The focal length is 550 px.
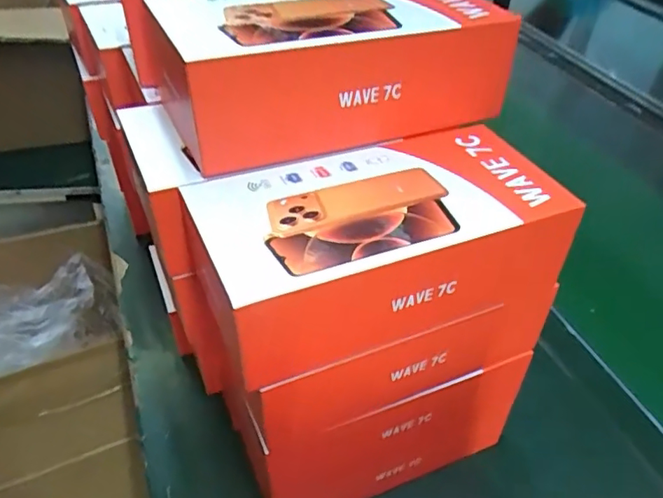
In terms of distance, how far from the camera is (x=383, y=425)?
0.320 meters

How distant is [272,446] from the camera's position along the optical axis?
28.3cm

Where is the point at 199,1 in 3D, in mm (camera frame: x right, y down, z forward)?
(-69, -131, 319)

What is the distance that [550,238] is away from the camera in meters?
0.273

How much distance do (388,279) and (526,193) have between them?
9.0 centimetres

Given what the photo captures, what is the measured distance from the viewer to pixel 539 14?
2232 mm

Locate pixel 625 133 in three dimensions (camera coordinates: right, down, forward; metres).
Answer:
(0.536, -0.207, 0.997)

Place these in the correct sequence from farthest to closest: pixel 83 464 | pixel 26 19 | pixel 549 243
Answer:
pixel 26 19 → pixel 83 464 → pixel 549 243

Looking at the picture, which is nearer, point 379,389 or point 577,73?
point 379,389

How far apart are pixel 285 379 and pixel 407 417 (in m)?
0.110

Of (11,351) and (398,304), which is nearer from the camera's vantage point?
(398,304)

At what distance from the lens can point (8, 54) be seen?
4.474 feet

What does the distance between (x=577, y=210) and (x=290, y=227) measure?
5.49 inches

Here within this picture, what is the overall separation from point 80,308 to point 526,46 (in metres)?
1.019

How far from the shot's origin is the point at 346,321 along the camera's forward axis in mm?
244

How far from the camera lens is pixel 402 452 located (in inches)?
14.00

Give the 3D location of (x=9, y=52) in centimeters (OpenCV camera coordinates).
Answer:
(-72.3, -43.5, 136.0)

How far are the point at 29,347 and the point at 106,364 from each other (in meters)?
0.231

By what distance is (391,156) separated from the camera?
0.303m

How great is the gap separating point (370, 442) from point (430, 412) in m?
0.042

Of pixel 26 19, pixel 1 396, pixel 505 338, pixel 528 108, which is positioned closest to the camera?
pixel 505 338

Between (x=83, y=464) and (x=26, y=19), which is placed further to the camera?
(x=26, y=19)

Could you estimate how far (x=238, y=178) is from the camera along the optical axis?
0.280 m
